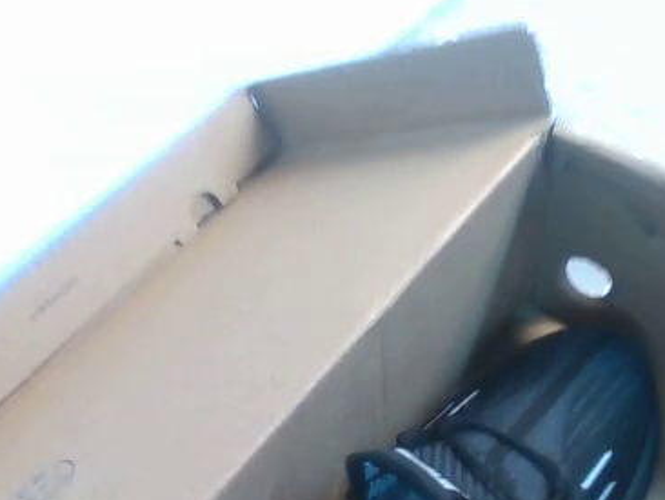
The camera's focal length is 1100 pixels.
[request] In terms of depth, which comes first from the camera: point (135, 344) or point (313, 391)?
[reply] point (313, 391)
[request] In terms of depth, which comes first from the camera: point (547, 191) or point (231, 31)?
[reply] point (547, 191)
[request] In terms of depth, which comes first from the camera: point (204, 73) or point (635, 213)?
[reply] point (635, 213)
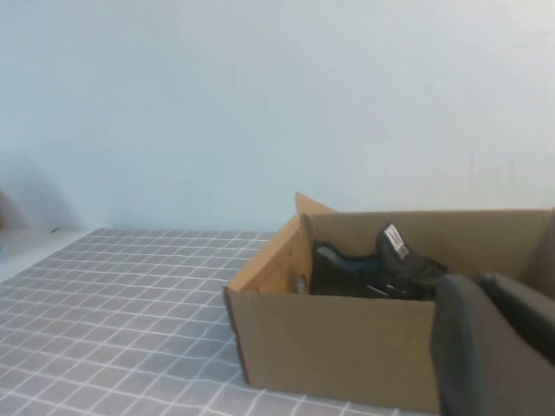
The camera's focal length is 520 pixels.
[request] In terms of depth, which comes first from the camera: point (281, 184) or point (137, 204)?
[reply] point (281, 184)
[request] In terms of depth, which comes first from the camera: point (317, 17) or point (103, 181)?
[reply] point (317, 17)
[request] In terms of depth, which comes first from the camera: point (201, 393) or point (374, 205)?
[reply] point (201, 393)
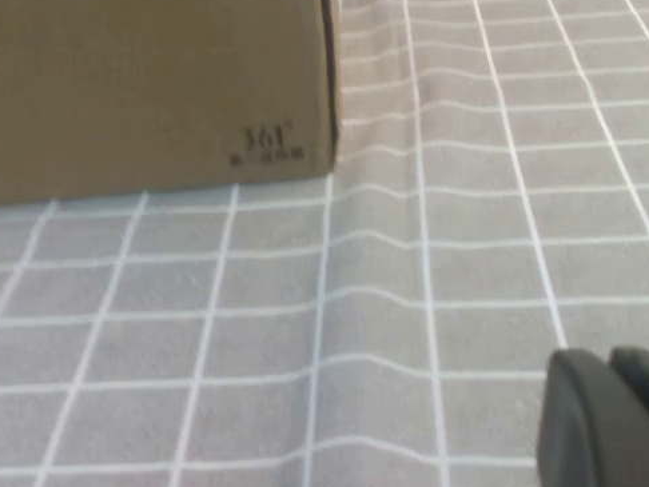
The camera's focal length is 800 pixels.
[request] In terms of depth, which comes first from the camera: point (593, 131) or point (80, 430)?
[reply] point (80, 430)
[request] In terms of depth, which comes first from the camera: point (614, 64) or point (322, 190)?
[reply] point (322, 190)
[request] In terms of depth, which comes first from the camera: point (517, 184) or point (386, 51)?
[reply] point (517, 184)
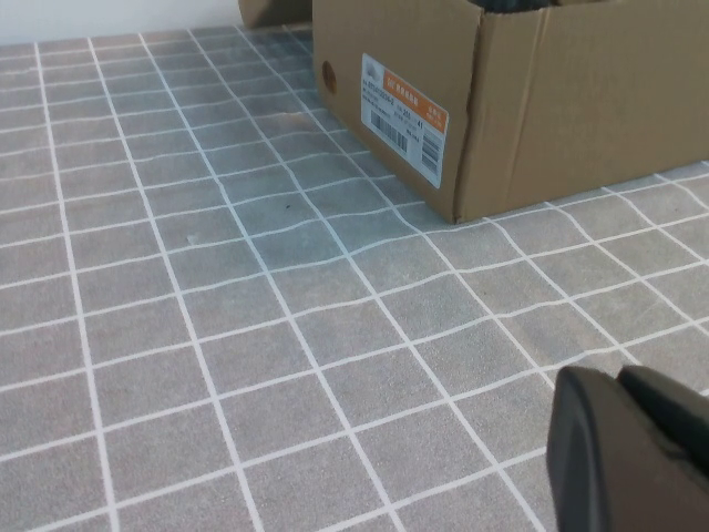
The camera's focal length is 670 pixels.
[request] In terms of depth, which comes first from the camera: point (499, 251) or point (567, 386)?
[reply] point (567, 386)
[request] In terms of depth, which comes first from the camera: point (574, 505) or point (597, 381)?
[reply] point (574, 505)
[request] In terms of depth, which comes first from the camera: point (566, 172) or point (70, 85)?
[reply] point (566, 172)
